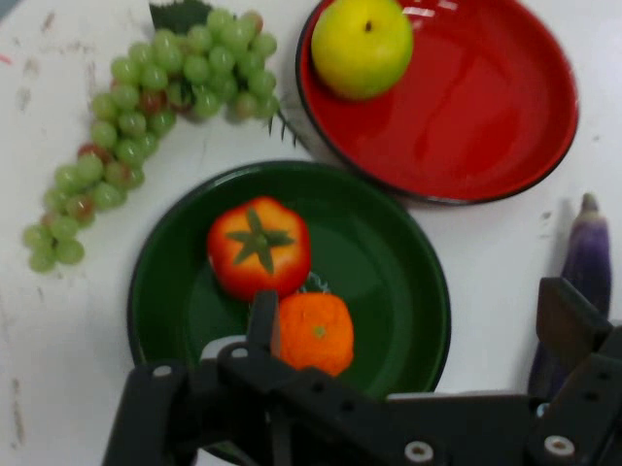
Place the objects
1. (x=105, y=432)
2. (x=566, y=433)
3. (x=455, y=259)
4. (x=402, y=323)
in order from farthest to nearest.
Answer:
(x=455, y=259) > (x=402, y=323) > (x=105, y=432) > (x=566, y=433)

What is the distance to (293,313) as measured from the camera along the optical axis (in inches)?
15.02

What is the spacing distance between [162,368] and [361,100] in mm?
399

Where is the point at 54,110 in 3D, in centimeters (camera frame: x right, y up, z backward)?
(-20.5, 9.8, -47.3)

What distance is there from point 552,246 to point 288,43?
0.286m

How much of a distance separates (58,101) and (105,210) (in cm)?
11.4

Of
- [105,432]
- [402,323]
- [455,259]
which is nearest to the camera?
[105,432]

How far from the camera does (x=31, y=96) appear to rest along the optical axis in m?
0.475

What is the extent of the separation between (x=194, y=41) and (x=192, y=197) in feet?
0.384

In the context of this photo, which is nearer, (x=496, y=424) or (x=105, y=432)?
(x=496, y=424)

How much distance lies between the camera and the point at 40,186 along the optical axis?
446mm

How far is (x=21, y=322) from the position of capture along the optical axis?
1.327ft

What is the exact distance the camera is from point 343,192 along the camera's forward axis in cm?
45.0

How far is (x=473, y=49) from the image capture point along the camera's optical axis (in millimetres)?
547

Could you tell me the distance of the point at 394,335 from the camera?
42.7 centimetres

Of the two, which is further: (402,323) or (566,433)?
(402,323)

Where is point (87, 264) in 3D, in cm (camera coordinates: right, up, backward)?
(-16.1, -2.3, -42.6)

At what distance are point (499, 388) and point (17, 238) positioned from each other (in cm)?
36.3

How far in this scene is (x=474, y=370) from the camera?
42.8cm

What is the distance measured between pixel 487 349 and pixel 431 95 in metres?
0.227

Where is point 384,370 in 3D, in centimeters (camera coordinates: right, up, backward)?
(5.1, -9.8, -41.5)

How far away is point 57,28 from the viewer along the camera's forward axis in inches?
19.83

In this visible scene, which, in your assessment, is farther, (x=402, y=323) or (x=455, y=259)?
(x=455, y=259)
